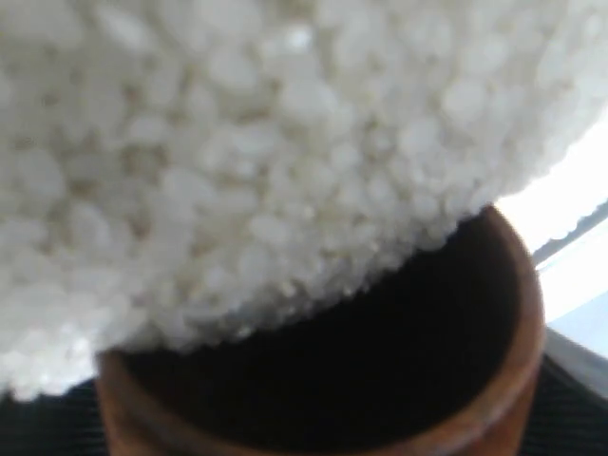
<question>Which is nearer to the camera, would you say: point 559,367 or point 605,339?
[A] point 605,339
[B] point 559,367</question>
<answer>B</answer>
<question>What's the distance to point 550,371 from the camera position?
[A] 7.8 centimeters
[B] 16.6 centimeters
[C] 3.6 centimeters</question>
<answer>A</answer>
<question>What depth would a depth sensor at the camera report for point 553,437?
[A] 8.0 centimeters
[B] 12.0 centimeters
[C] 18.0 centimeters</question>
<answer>A</answer>
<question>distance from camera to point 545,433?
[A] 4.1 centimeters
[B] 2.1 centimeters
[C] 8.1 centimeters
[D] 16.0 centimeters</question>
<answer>C</answer>
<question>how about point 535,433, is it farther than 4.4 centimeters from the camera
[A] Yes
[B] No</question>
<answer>A</answer>
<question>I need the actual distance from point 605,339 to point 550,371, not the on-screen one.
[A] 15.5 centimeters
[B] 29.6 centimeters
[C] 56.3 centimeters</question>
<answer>C</answer>
